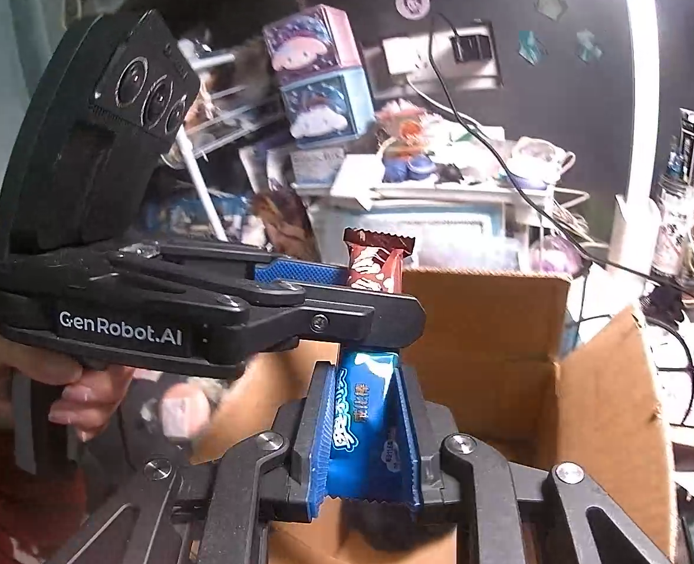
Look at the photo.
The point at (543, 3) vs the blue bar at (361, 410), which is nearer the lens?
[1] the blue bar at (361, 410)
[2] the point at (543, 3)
[1]
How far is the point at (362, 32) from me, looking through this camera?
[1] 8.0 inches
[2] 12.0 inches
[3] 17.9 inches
[3]
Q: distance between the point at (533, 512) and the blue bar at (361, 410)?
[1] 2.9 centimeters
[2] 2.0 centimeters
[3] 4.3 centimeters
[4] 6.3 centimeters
[4]
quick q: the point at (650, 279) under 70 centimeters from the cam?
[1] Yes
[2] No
[1]
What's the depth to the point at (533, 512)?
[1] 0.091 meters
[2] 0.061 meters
[2]
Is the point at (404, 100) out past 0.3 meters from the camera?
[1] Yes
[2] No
[1]
